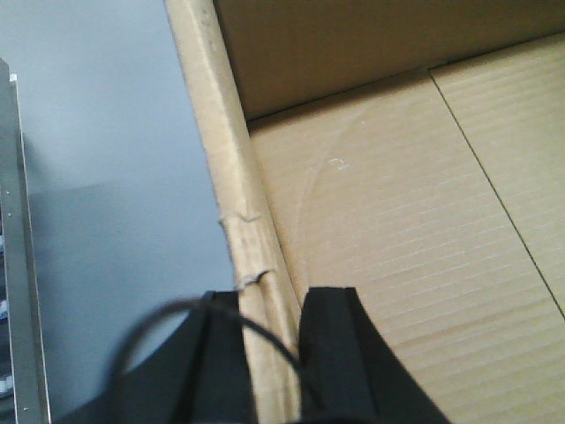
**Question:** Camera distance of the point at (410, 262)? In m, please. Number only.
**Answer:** 0.288

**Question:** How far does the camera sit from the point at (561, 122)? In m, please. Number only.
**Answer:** 0.318

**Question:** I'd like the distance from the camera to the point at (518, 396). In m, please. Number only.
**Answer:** 0.255

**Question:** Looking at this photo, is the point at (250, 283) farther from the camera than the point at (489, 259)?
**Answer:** no

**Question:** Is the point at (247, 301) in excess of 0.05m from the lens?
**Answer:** yes

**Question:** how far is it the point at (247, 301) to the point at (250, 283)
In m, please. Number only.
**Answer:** 0.005

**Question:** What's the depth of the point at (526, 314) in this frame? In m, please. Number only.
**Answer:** 0.272

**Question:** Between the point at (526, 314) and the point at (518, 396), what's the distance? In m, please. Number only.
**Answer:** 0.048

